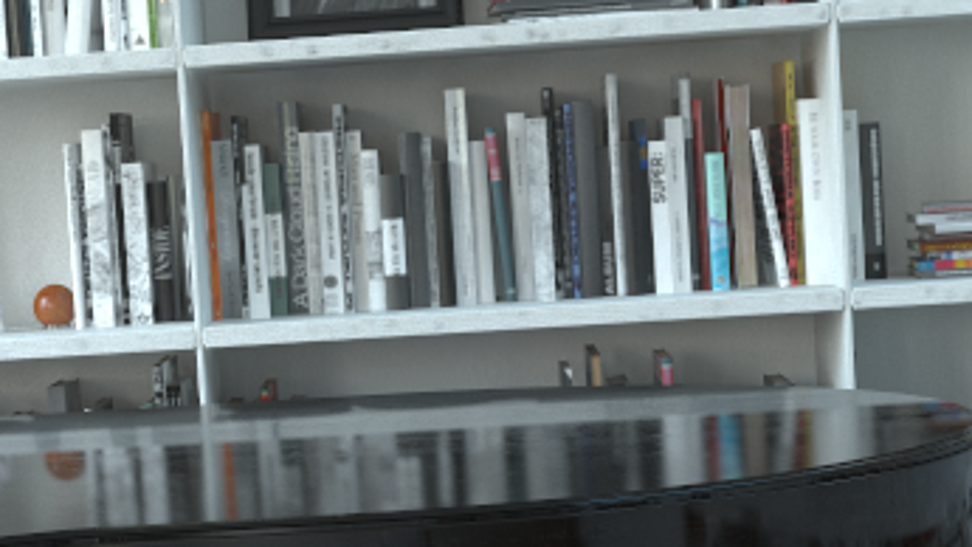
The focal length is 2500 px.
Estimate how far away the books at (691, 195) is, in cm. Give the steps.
Edges: (684, 75), (696, 291)
Physical size ~ 29.5 cm
Size in the image = sqrt((696 - 684)**2 + (291 - 75)**2) = 216 px
Distance from the camera = focal length * physical size / size in the image = 2500 * 29.5 / 216 = 341.4 cm
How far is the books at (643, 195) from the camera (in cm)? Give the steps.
Edges: (644, 120), (649, 291)
Physical size ~ 23.5 cm
Size in the image = sqrt((649 - 644)**2 + (291 - 120)**2) = 171 px
Distance from the camera = focal length * physical size / size in the image = 2500 * 23.5 / 171 = 343.6 cm
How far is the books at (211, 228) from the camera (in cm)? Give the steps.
Edges: (207, 109), (217, 319)
Physical size ~ 29.2 cm
Size in the image = sqrt((217 - 207)**2 + (319 - 109)**2) = 210 px
Distance from the camera = focal length * physical size / size in the image = 2500 * 29.2 / 210 = 347.6 cm
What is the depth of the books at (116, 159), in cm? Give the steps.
Edges: (119, 112), (119, 320)
Physical size ~ 28.9 cm
Size in the image = 320 - 112 = 208 px
Distance from the camera = focal length * physical size / size in the image = 2500 * 28.9 / 208 = 347.4 cm
